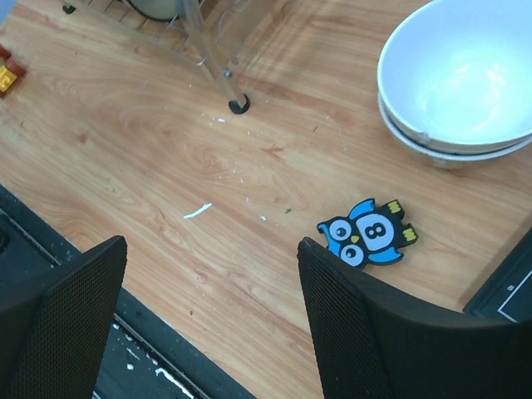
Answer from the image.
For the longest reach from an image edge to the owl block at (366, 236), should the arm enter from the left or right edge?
Left
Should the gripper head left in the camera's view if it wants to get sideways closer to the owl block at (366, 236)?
No
